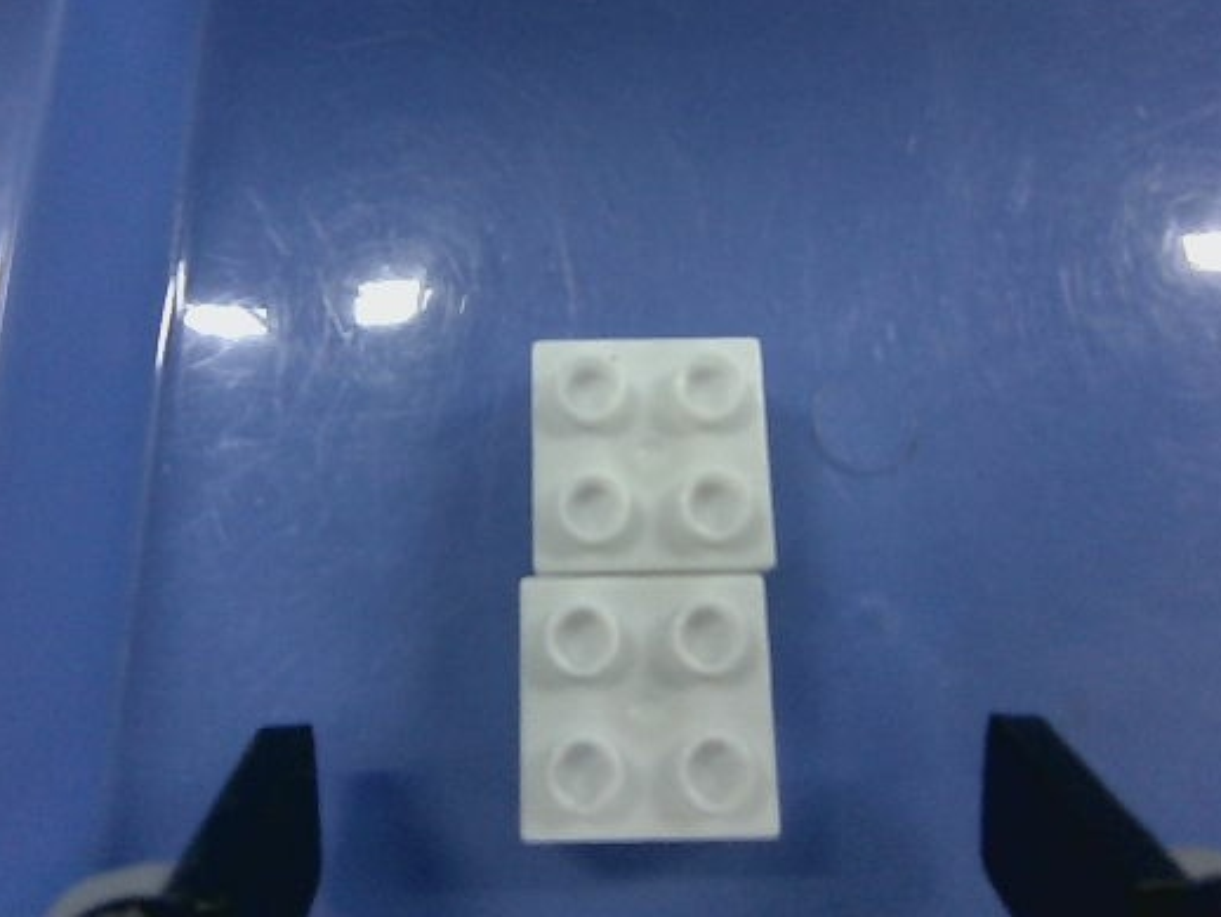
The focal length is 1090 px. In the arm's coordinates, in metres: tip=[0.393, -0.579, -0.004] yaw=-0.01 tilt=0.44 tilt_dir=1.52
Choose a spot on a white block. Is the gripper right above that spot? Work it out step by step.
White block: pixel (644, 668)
Going straight down, the gripper lands at: (646, 753)
Offset right in the picture ≈ -0.002 m
Offset up in the picture ≈ 0.010 m
Picture right, in the arm's axes = (cos(yaw), sin(yaw)) = (cos(-0.01), sin(-0.01)) = (1.000, -0.010)
Picture up, in the arm's axes = (-sin(yaw), cos(yaw)) = (0.010, 1.000)
Move = offset right × picture right + offset up × picture up = -0.002 × (1.000, -0.010) + 0.010 × (0.010, 1.000) = (-0.002, 0.010) m
Goal = tip + move = (0.393, -0.579) + (-0.002, 0.010) = (0.391, -0.569) m
Distance to move = √((-0.002)² + 0.010²) = 0.010 m
Lined up (within 0.02 m)? 0.010 < 0.02, so yes
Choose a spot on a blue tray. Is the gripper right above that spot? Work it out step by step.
Blue tray: pixel (352, 102)
Going straight down, the gripper lands at: (646, 753)
Offset right in the picture ≈ -0.047 m
Offset up in the picture ≈ 0.104 m
Picture right, in the arm's axes = (cos(yaw), sin(yaw)) = (cos(-0.01), sin(-0.01)) = (1.000, -0.010)
Picture up, in the arm's axes = (-sin(yaw), cos(yaw)) = (0.010, 1.000)
Move = offset right × picture right + offset up × picture up = -0.047 × (1.000, -0.010) + 0.104 × (0.010, 1.000) = (-0.046, 0.104) m
Goal = tip + move = (0.393, -0.579) + (-0.046, 0.104) = (0.347, -0.475) m
Distance to move = √((-0.046)² + 0.104²) = 0.114 m
Lined up (within 0.02 m)? 0.114 ≥ 0.02, so no
